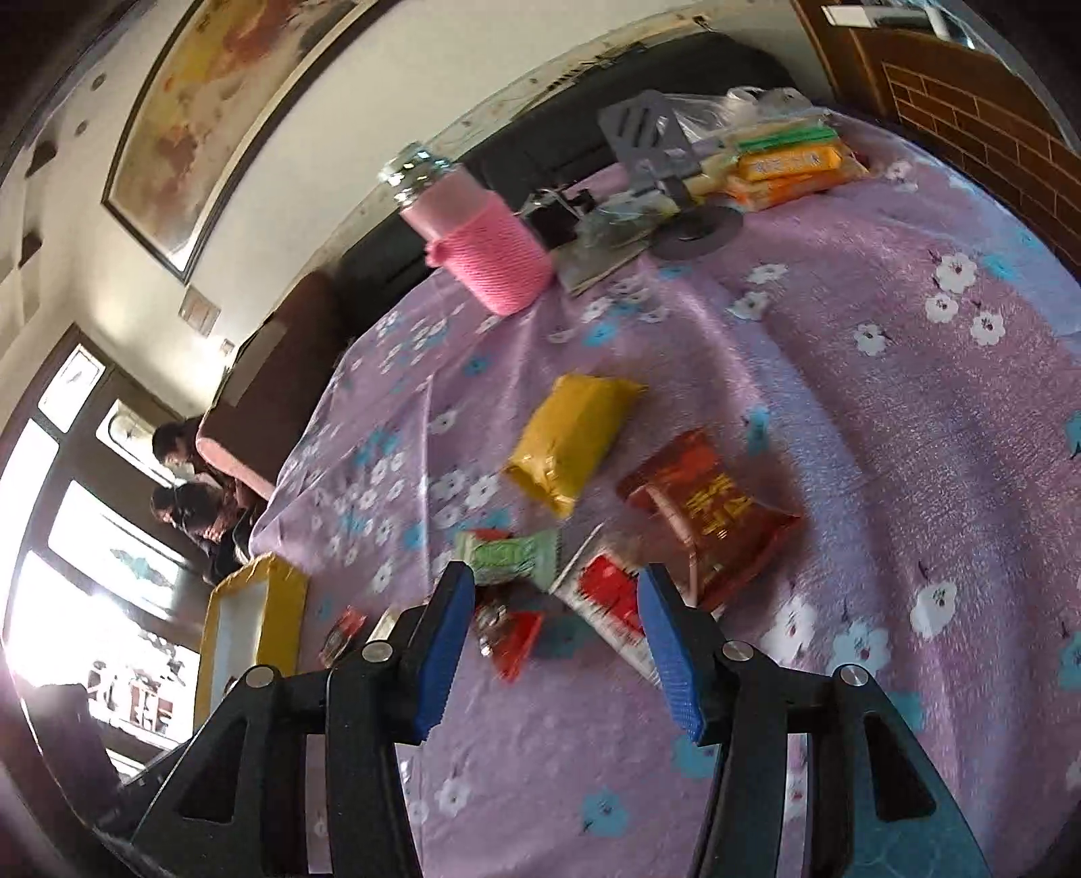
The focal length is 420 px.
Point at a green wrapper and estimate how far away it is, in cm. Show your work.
Position in the image: (531, 559)
Edges: (462, 560), (557, 560)
Size in pixels = 557 - 462 = 95 px
Actual size ≈ 4.9 cm
Depth = focal length × actual size / size in pixels = 420 × 4.9 / 95 = 21.7 cm
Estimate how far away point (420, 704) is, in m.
0.07
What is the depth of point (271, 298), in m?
1.72
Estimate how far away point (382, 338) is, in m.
0.61
